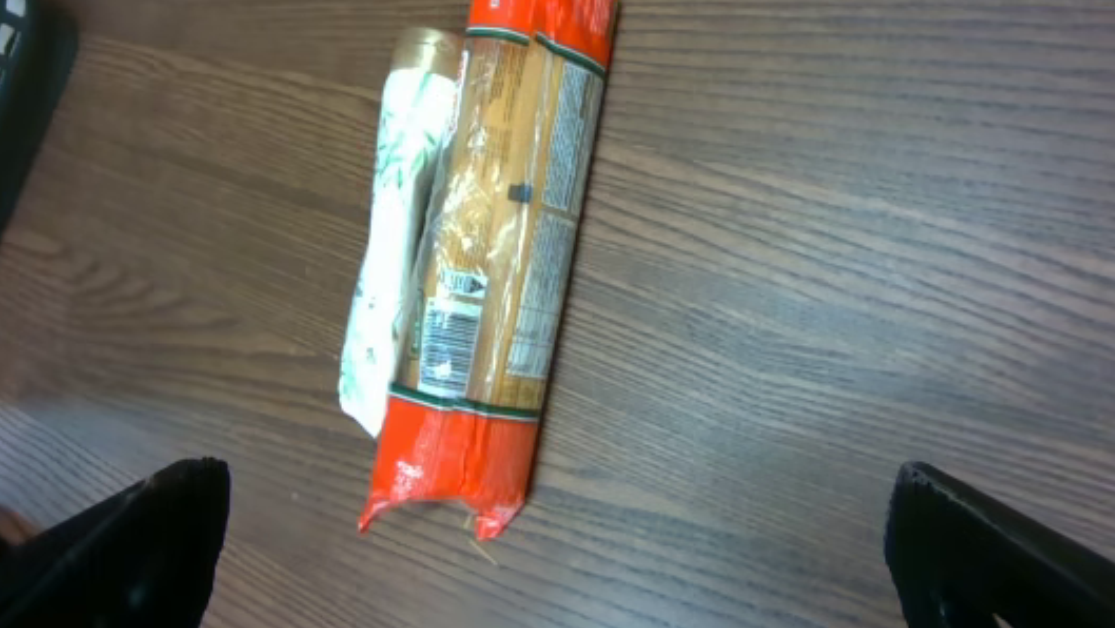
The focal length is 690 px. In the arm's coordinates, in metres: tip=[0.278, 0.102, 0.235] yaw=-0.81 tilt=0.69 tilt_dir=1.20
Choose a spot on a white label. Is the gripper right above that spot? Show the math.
White label: pixel (555, 232)
Going straight down, the gripper lands at: (726, 412)
Offset right in the image ≈ -0.079 m
Offset up in the image ≈ 0.088 m
Image right, in the arm's axes = (cos(yaw), sin(yaw)) = (cos(-0.81), sin(-0.81)) = (0.689, -0.724)
Image up, in the arm's axes = (-sin(yaw), cos(yaw)) = (0.724, 0.689)
Move = offset right * image right + offset up * image up = -0.079 * (0.689, -0.724) + 0.088 * (0.724, 0.689) = (0.009, 0.118) m
Goal = tip + move = (0.278, 0.102) + (0.009, 0.118) = (0.287, 0.220) m
Length of the move = sqrt(0.009^2 + 0.118^2) = 0.118 m
Lined up (within 0.02 m)? 0.118 >= 0.02, so no
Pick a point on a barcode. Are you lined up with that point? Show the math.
Barcode: pixel (447, 317)
Going straight down, the gripper lands at: (726, 412)
Offset right in the image ≈ -0.121 m
Offset up in the image ≈ 0.044 m
Image right, in the arm's axes = (cos(yaw), sin(yaw)) = (cos(-0.81), sin(-0.81)) = (0.689, -0.724)
Image up, in the arm's axes = (-sin(yaw), cos(yaw)) = (0.724, 0.689)
Move = offset right * image right + offset up * image up = -0.121 * (0.689, -0.724) + 0.044 * (0.724, 0.689) = (-0.052, 0.118) m
Goal = tip + move = (0.278, 0.102) + (-0.052, 0.118) = (0.226, 0.220) m
Length of the move = sqrt((-0.052)^2 + 0.118^2) = 0.129 m
Lined up (within 0.02 m)? 0.129 >= 0.02, so no
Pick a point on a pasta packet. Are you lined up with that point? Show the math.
Pasta packet: pixel (496, 253)
Going straight down, the gripper lands at: (726, 412)
Offset right in the image ≈ -0.101 m
Offset up in the image ≈ 0.075 m
Image right, in the arm's axes = (cos(yaw), sin(yaw)) = (cos(-0.81), sin(-0.81)) = (0.689, -0.724)
Image up, in the arm's axes = (-sin(yaw), cos(yaw)) = (0.724, 0.689)
Move = offset right * image right + offset up * image up = -0.101 * (0.689, -0.724) + 0.075 * (0.724, 0.689) = (-0.015, 0.125) m
Goal = tip + move = (0.278, 0.102) + (-0.015, 0.125) = (0.263, 0.227) m
Length of the move = sqrt((-0.015)^2 + 0.125^2) = 0.126 m
Lined up (within 0.02 m)? 0.126 >= 0.02, so no
